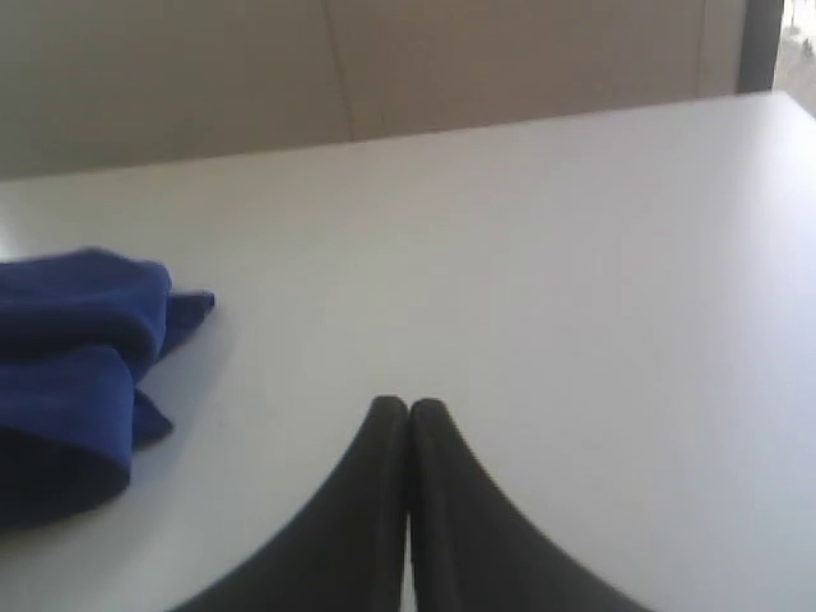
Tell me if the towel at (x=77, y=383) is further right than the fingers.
No
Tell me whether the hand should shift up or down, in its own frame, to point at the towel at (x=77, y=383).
Down
